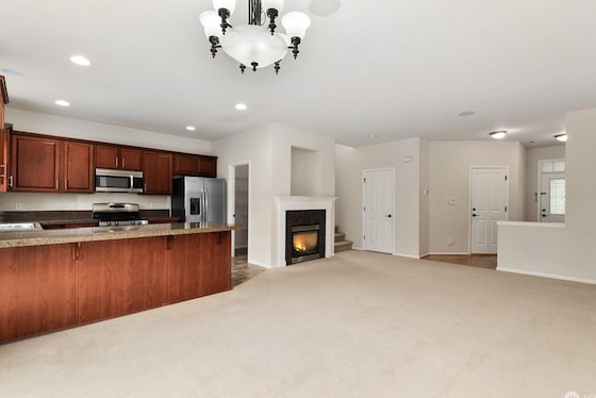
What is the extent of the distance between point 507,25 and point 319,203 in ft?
13.9

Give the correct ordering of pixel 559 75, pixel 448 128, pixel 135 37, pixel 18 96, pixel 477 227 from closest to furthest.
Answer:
pixel 135 37 < pixel 559 75 < pixel 18 96 < pixel 448 128 < pixel 477 227

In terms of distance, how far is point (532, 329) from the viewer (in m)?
2.81

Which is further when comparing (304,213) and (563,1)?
(304,213)

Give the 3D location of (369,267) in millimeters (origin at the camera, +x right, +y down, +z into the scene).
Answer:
(1288, 1217, 5391)

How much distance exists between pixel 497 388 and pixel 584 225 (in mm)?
3992

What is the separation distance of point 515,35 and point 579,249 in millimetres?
3860

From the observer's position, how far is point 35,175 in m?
4.60

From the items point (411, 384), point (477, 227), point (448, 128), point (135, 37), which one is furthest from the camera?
point (477, 227)

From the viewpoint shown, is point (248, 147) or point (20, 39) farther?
point (248, 147)

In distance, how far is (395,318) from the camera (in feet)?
10.1

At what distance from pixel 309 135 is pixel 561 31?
4.04 meters

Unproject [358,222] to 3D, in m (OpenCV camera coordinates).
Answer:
(1.50, 0.59, 7.48)

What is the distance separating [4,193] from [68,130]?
1305 millimetres

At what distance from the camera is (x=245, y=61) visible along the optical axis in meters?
1.98

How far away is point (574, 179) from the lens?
4.49 m

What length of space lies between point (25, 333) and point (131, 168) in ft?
10.9

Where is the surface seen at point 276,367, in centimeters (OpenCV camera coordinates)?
(-15, 120, 219)

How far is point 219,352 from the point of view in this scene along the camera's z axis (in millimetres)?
2401

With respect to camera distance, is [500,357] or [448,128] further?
[448,128]

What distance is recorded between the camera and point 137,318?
10.1 feet

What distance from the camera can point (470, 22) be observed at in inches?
88.4

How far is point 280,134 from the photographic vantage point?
5370mm
